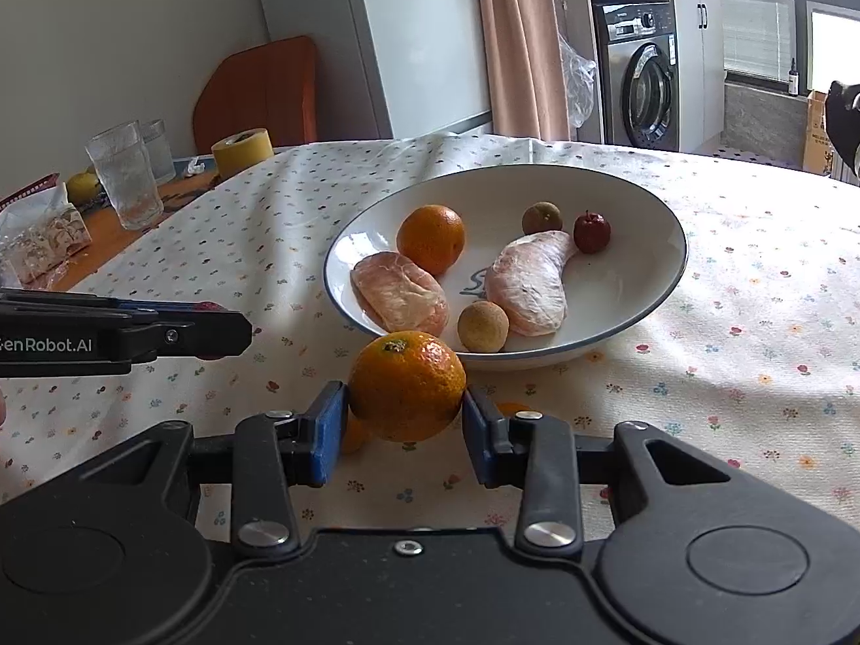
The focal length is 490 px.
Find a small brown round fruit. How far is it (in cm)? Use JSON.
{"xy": [482, 324], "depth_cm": 23.0}
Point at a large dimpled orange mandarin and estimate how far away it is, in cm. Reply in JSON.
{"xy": [405, 380], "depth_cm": 12.3}
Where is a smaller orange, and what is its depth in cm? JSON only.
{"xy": [431, 235], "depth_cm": 29.2}
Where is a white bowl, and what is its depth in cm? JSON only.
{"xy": [613, 288], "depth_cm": 25.9}
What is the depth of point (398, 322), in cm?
24.2
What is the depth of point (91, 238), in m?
0.54
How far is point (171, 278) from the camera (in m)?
0.39
